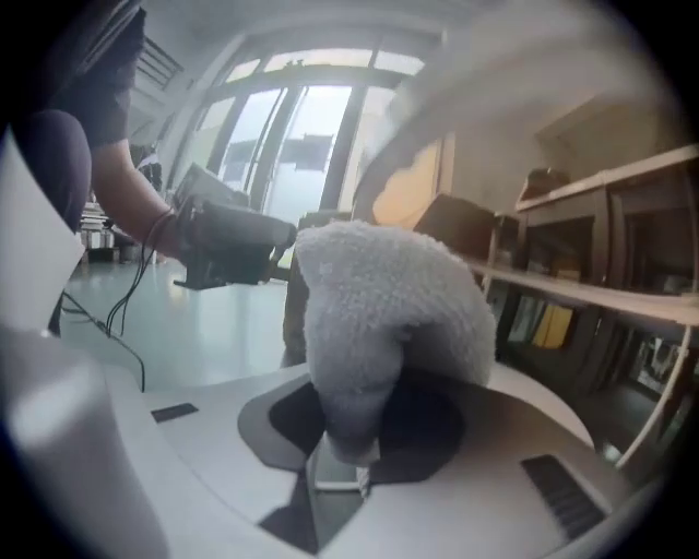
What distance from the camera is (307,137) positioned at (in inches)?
54.26

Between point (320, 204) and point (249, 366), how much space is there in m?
1.45

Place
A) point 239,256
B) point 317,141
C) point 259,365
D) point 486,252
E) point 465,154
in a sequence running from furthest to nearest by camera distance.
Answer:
point 317,141 > point 465,154 > point 486,252 > point 259,365 > point 239,256

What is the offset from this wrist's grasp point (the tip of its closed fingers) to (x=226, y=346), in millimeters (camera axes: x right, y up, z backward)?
(-455, -191, -376)

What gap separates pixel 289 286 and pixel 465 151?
1754 millimetres

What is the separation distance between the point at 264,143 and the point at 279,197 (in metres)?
0.68

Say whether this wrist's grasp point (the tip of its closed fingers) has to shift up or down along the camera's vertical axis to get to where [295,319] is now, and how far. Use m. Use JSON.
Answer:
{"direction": "down", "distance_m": 0.088}

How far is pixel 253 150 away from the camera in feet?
4.56

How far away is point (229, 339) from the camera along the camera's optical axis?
1.734 feet

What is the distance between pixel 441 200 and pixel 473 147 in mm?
1309

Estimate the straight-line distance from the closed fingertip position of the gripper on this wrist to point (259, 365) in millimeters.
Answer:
507

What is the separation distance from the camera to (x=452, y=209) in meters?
0.52

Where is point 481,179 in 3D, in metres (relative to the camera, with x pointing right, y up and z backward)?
(1.111, 0.876, -1.095)

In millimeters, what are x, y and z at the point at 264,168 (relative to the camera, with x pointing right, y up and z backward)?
(-925, 1147, -1389)

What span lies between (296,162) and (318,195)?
0.46 m

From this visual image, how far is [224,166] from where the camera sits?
1417 millimetres

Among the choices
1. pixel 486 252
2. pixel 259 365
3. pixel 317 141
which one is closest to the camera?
pixel 259 365

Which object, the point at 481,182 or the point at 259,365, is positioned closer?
the point at 259,365

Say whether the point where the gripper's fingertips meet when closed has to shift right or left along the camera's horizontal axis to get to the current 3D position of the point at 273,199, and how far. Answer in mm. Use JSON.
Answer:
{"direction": "left", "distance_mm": 829}

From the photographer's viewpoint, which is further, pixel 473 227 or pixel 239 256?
pixel 473 227

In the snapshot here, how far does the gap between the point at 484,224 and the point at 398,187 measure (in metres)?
1.15

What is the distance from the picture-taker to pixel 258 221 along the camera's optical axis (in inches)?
5.93

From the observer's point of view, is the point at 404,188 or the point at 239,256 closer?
the point at 239,256

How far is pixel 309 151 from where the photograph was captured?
1404mm

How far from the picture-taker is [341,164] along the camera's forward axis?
1413 mm

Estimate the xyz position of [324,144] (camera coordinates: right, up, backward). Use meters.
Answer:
(-0.300, 1.379, -1.391)

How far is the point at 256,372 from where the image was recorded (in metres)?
0.41
